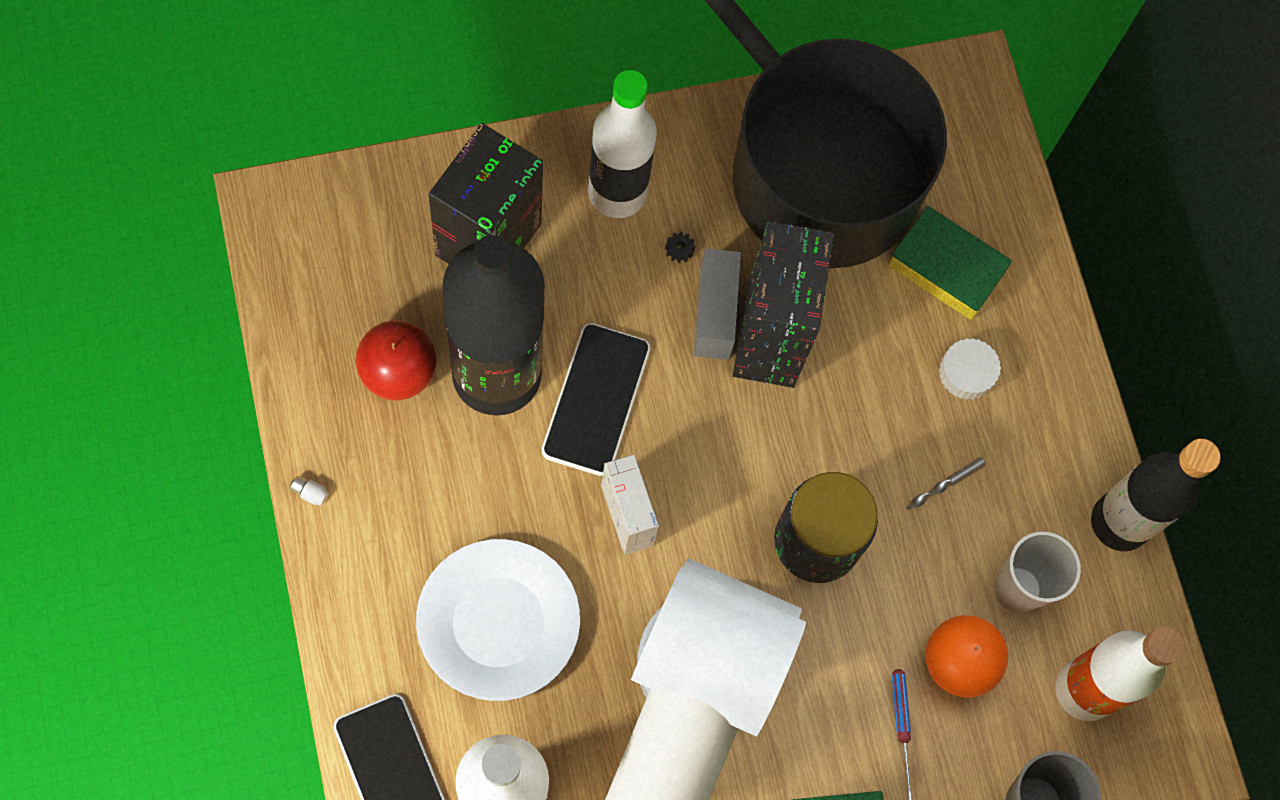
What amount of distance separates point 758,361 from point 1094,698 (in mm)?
438

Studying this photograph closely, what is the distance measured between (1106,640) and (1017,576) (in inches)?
6.50

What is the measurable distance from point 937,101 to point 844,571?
46.8cm

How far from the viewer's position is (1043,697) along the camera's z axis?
177.6 cm

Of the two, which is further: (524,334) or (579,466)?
(579,466)

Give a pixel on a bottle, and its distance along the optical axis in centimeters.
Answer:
[495,325], 160.1 centimeters

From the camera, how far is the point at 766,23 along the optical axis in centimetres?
268.1

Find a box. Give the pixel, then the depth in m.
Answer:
(486, 194), 1.734 m

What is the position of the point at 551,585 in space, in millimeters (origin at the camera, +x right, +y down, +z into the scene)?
(-83, 174, 1768)

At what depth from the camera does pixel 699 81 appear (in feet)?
8.68

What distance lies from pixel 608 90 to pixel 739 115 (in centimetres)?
71.9

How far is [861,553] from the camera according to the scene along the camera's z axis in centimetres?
171.4

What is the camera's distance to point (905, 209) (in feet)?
5.89

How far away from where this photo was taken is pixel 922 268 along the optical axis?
1870mm

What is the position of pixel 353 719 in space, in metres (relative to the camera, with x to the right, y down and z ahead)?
(-0.262, 0.293, 1.723)

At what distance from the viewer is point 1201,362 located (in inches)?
81.76

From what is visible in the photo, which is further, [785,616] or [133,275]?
[133,275]

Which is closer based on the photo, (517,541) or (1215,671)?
(517,541)

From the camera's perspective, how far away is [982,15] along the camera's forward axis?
106.55 inches
